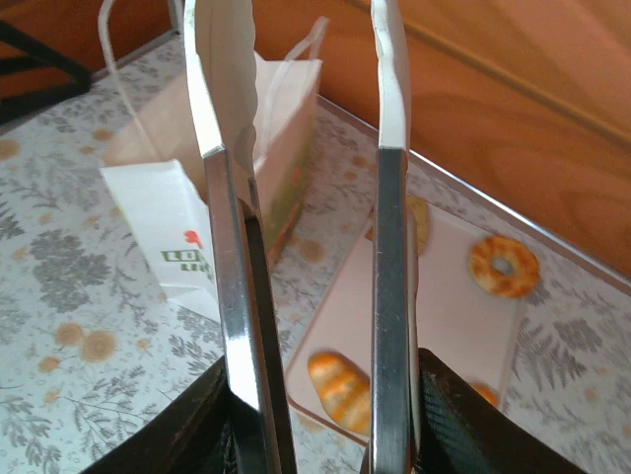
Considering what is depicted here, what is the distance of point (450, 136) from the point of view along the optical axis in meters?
0.67

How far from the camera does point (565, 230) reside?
66.2cm

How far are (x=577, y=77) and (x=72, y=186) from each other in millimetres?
729

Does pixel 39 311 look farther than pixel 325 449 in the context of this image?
Yes

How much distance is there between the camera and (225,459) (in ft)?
0.26

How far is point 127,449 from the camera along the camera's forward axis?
54 mm

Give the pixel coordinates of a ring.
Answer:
(505, 267)

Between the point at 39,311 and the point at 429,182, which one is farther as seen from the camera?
the point at 429,182

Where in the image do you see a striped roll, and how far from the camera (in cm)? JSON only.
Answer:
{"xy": [340, 390], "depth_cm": 44.7}

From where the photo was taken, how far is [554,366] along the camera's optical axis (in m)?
0.54

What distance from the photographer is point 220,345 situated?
49.1cm

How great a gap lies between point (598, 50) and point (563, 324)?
1.231 ft

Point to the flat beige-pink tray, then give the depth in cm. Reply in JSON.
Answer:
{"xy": [434, 326], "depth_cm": 54.1}

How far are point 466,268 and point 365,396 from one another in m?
0.27

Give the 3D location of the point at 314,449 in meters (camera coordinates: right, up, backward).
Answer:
(-0.004, -0.244, -0.447)

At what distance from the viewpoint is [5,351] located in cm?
45.3

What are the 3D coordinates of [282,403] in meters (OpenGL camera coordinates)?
(-0.008, -0.036, -0.084)

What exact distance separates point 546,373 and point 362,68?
56.7 centimetres

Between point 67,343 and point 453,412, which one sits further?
point 67,343

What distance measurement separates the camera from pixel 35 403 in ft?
1.41
